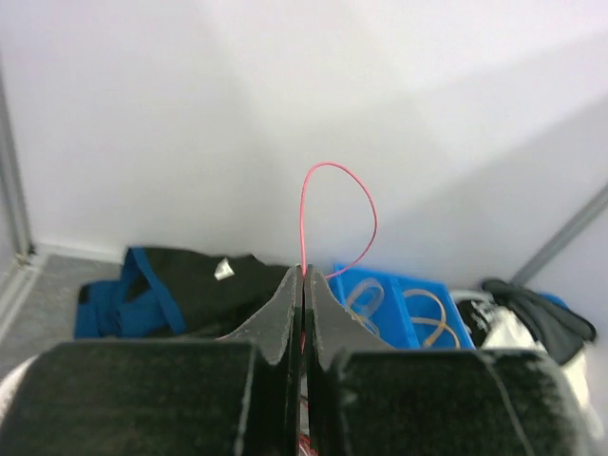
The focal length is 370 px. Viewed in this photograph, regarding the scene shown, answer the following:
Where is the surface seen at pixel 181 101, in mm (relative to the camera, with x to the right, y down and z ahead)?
(-214, -216, 622)

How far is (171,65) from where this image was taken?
0.583 m

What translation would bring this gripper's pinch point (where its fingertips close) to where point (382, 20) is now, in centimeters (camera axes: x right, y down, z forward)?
(11.4, -34.2, 42.2)

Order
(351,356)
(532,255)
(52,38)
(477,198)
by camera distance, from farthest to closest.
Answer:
(532,255), (477,198), (52,38), (351,356)

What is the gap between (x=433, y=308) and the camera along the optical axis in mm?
918

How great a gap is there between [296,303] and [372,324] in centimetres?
83.9

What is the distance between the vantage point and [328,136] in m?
0.691

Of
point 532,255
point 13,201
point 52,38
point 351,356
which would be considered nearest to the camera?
point 351,356

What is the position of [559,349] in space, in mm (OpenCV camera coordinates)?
(538, 258, 793)

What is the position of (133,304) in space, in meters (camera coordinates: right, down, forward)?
(-0.306, 0.130, 0.643)

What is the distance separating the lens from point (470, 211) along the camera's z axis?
2.782ft

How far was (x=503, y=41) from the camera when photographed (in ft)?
2.002

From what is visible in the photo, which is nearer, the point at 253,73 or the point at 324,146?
the point at 253,73

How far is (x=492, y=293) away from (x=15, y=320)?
106.0 cm

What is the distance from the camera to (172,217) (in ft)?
2.543

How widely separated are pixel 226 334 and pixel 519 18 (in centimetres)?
73.0

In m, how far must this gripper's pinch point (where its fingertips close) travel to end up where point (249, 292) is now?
0.567

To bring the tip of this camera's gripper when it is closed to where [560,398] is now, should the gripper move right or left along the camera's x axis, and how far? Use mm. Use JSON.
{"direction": "right", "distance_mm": 24}

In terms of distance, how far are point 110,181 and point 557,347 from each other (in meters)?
0.983

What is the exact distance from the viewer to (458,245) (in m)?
0.918

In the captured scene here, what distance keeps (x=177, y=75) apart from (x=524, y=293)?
0.892 m

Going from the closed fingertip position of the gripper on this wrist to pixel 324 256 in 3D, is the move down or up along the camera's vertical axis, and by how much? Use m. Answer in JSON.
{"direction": "down", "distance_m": 0.045}

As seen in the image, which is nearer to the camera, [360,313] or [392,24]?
[392,24]

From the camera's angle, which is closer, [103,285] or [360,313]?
[103,285]

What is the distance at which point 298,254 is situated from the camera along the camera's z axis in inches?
34.79

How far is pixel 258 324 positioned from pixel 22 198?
824mm

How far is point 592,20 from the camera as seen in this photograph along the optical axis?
603 mm
